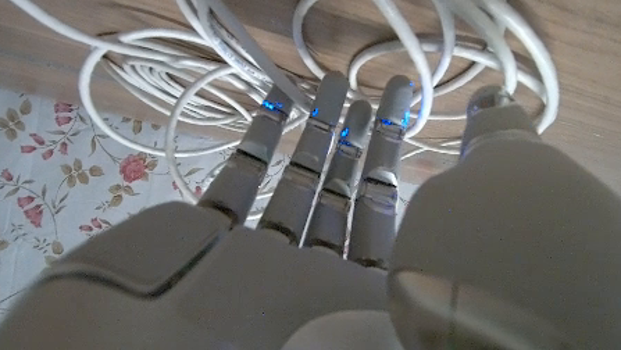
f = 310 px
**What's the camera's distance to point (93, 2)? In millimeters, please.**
203mm or so.

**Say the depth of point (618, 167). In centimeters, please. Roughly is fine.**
Maybe 28cm.

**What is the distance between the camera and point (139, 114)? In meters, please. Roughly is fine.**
Its depth is about 0.55m.

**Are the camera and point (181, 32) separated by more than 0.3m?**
Nope

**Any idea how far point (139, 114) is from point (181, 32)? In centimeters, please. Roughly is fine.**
That's roughly 40cm.

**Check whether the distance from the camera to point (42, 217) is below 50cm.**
Nope

